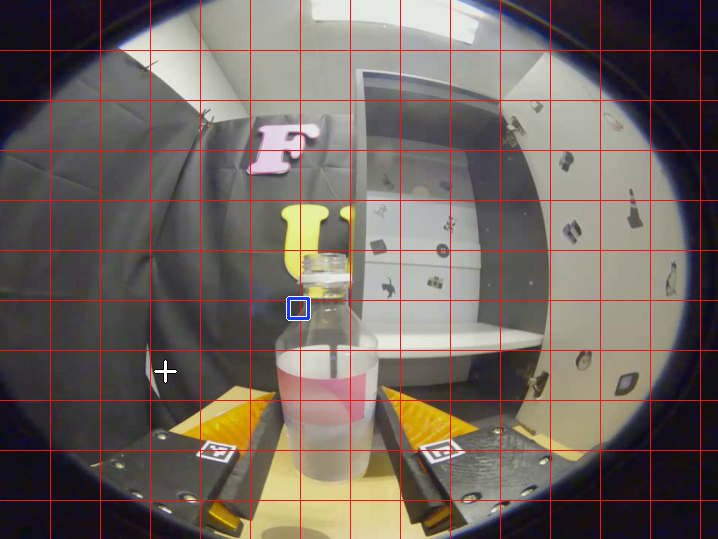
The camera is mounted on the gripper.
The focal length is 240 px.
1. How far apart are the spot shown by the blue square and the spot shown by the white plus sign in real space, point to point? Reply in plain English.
As the crow flies, the spot shown by the blue square to the spot shown by the white plus sign is 0.665 meters.
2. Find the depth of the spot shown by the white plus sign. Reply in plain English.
In this image, the depth of the spot shown by the white plus sign is roughly 0.643 meters.
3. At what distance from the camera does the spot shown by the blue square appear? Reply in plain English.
Seen from the camera, the spot shown by the blue square lies at a depth of 0.768 meters.
